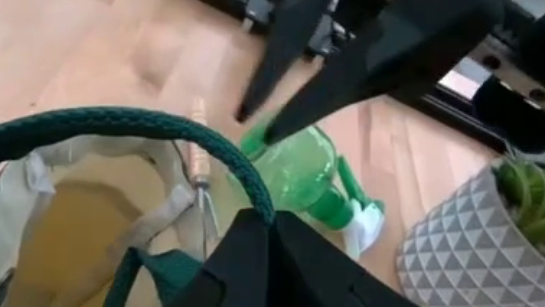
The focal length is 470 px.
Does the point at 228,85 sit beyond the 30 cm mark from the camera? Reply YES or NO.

YES

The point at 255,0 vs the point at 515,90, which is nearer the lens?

point at 515,90

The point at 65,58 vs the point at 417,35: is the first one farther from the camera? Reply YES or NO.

YES

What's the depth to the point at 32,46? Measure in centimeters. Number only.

41

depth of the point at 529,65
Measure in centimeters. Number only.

18

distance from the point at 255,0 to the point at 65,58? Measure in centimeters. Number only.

29

